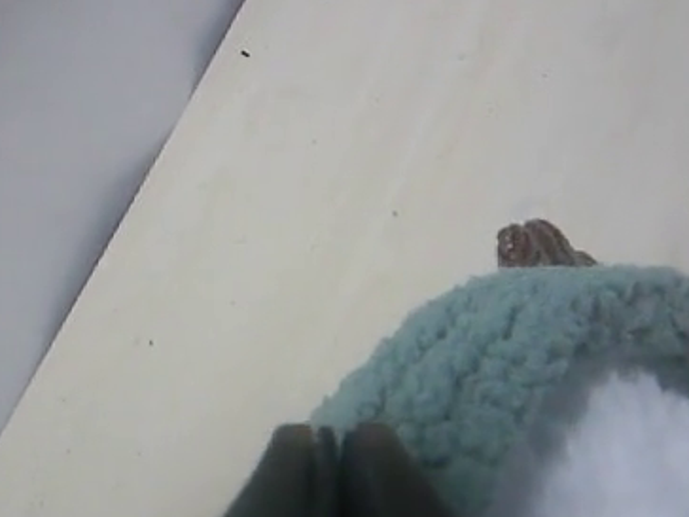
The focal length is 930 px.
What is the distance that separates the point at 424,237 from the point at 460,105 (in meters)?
0.07

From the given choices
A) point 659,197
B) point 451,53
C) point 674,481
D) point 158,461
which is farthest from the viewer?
point 451,53

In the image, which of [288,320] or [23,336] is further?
[23,336]

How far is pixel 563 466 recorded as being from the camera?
142 millimetres

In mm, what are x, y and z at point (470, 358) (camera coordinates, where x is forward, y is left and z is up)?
(142, -19, -15)

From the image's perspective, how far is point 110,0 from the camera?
1.625 feet

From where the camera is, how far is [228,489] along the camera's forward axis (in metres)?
0.38

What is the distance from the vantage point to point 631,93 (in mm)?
406

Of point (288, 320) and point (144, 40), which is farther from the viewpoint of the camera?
point (144, 40)

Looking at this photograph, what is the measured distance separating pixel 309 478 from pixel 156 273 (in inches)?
15.14

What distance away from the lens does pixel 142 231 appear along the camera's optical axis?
1.618 feet

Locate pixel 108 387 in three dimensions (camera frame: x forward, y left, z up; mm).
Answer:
(443, 112, -61)

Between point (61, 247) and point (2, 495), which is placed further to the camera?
point (61, 247)

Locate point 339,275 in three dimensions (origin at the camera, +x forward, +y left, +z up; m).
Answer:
(0.421, 0.002, -0.008)

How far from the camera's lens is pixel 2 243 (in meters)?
0.45

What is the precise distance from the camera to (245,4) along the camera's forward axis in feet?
1.86

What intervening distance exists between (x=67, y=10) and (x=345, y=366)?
234mm

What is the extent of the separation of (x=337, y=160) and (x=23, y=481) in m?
0.21

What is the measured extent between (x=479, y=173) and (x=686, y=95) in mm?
91

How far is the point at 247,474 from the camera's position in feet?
1.26

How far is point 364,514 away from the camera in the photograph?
0.303ft

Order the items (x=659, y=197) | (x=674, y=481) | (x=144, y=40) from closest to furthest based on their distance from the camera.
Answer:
(x=674, y=481) → (x=659, y=197) → (x=144, y=40)

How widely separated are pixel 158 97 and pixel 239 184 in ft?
0.29
